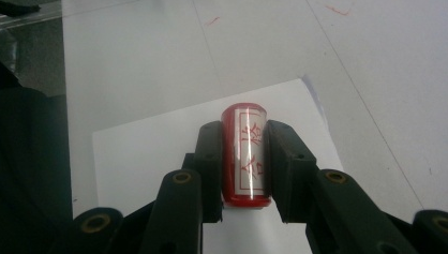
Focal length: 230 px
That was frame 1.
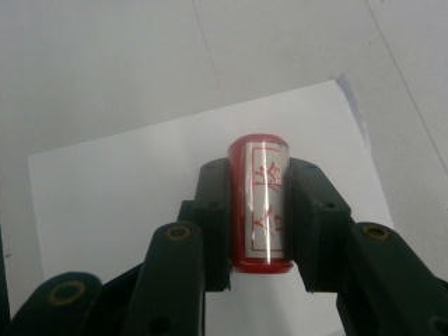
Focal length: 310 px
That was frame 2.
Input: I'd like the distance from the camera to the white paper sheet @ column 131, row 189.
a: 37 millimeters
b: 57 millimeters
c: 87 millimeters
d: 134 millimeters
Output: d
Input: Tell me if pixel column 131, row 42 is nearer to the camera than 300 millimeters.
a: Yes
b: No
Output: a
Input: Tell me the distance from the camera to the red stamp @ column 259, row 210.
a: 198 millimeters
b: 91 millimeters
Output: b
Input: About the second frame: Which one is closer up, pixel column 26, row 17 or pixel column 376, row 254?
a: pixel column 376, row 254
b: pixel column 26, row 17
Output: a
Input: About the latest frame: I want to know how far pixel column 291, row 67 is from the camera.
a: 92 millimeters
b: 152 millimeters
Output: b
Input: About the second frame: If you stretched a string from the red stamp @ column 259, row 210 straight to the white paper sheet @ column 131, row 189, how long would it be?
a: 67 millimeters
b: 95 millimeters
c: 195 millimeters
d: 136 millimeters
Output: a
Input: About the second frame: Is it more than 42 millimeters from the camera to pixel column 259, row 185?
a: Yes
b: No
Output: a
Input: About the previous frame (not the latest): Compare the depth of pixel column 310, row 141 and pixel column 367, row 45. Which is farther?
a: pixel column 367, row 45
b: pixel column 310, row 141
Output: a
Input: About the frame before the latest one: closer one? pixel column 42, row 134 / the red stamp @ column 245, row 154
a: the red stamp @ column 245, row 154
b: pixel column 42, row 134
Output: a
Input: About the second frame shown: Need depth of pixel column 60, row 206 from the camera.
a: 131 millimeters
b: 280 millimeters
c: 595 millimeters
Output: a
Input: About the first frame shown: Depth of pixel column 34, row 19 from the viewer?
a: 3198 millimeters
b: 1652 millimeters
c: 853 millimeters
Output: c
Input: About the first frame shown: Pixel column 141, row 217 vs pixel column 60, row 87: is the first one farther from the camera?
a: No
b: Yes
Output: a
